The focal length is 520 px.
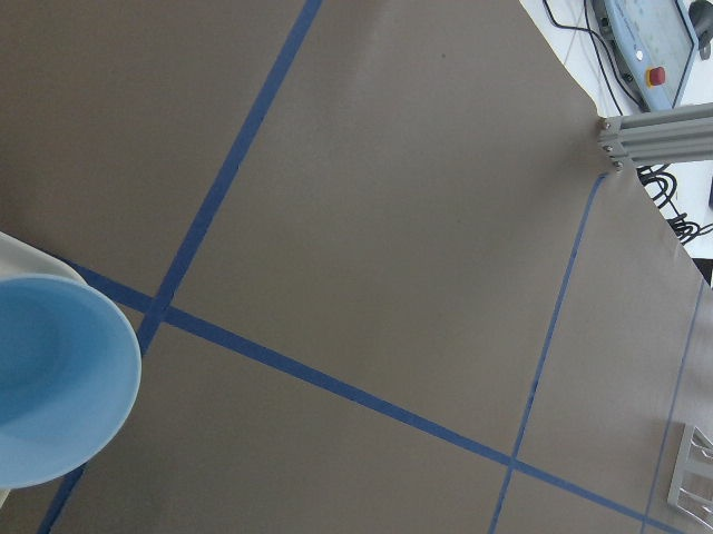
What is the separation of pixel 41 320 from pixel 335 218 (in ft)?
0.630

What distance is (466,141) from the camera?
1.489ft

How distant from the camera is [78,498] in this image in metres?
0.273

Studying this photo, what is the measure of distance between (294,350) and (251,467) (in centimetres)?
8.0

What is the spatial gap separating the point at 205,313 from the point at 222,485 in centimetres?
11.1

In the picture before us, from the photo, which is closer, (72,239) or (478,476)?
(72,239)

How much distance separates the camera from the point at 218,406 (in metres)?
0.321

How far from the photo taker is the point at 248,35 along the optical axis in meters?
0.319

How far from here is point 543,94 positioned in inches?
20.66

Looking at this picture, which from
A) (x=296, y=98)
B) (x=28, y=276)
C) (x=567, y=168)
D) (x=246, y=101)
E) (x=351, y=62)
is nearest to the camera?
(x=28, y=276)

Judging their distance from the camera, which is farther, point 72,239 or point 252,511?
point 252,511

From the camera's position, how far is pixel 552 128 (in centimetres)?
53.9

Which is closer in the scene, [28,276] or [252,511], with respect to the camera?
[28,276]

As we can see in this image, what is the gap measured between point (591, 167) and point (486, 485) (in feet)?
1.214

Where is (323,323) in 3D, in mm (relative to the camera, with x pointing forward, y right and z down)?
(368, -24, 38)

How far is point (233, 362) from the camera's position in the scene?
0.325 m

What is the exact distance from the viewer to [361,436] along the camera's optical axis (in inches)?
15.61

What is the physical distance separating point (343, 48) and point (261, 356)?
0.221 m

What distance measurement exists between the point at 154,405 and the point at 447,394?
10.08 inches

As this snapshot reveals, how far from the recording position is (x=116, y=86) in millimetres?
273

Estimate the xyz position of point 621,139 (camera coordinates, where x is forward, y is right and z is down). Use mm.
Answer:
(580, 296, -146)

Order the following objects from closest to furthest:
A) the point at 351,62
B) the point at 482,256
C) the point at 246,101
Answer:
the point at 246,101 < the point at 351,62 < the point at 482,256

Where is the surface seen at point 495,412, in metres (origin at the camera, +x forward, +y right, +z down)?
(0.506, 0.135, 0.139)
